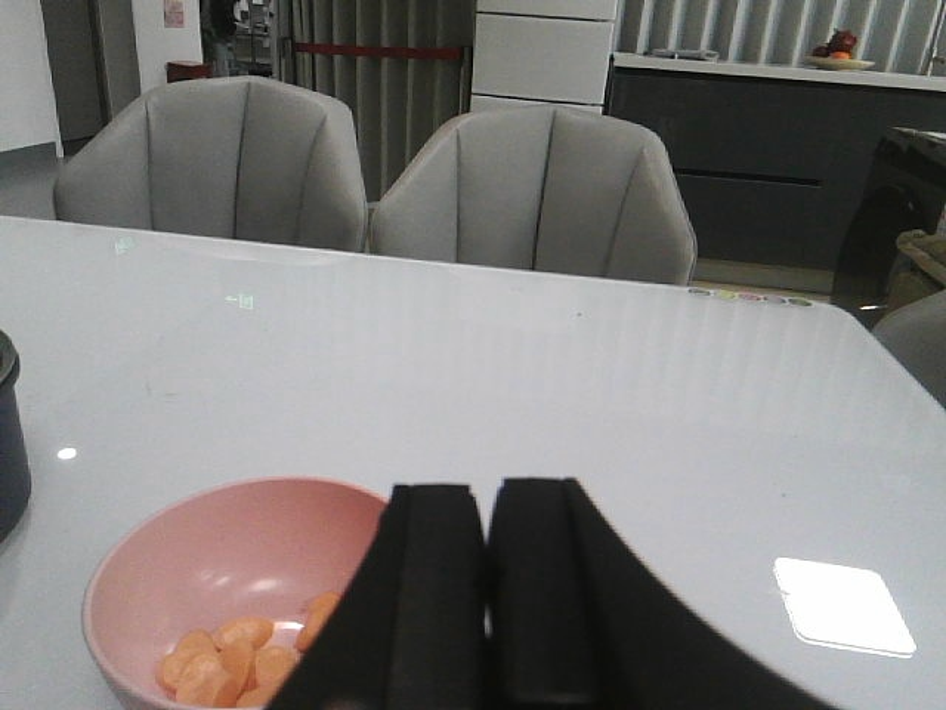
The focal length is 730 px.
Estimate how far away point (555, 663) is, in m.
0.079
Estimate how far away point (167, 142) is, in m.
1.186
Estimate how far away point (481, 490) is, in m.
0.459
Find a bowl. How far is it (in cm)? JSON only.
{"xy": [252, 548], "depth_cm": 35.9}
